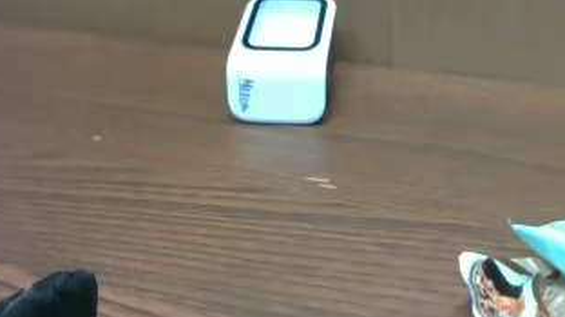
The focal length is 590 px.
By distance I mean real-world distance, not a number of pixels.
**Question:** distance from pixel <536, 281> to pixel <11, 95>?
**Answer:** approximately 53.7 cm

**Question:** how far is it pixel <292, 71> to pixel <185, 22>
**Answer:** approximately 27.2 cm

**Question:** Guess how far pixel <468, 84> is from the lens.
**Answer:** approximately 58.1 cm

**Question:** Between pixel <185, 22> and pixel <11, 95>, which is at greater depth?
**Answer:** pixel <185, 22>

